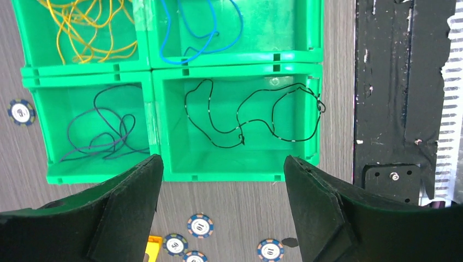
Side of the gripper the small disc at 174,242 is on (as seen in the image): left
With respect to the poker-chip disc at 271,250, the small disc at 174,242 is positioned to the left in the frame.
